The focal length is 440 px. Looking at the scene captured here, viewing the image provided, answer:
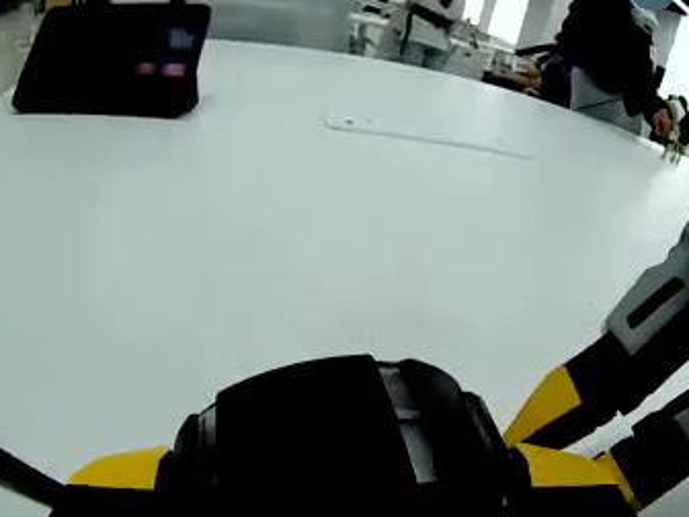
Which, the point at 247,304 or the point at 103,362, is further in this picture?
the point at 247,304

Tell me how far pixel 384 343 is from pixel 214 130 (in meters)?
0.318

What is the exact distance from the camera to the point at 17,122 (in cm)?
37.6

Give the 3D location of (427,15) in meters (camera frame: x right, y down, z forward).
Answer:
(0.524, -1.558, 2.436)

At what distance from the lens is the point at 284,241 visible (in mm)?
287

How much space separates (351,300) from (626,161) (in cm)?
92.8

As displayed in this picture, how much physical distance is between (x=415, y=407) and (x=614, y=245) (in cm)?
42.7

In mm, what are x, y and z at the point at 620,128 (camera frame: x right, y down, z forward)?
(1062, -502, 1376)

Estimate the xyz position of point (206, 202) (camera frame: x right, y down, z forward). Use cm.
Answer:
(-10.2, -4.1, 30.8)

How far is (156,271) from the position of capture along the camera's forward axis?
0.774ft

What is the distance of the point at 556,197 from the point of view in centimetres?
48.3

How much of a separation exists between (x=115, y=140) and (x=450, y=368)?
0.362 metres

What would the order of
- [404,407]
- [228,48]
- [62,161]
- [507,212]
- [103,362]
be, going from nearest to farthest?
[404,407], [103,362], [62,161], [507,212], [228,48]

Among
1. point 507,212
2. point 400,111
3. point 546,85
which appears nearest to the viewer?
point 507,212

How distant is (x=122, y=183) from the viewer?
30.8 cm

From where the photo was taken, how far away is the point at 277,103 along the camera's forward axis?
0.556 meters

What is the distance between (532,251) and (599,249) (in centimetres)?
10.6

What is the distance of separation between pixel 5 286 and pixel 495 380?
282mm

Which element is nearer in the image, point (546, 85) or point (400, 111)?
point (400, 111)

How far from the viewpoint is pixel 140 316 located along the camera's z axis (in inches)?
8.05

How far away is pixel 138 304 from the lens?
0.211m

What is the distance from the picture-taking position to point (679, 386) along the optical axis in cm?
23.2

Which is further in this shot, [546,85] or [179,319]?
[546,85]
